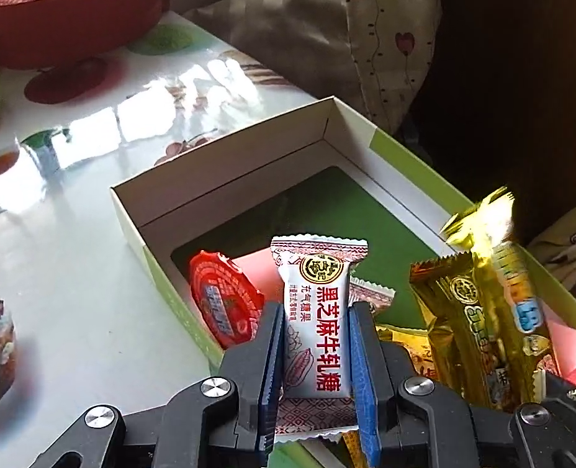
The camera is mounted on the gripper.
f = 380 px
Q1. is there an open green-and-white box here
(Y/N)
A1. Y

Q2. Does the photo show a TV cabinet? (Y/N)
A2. N

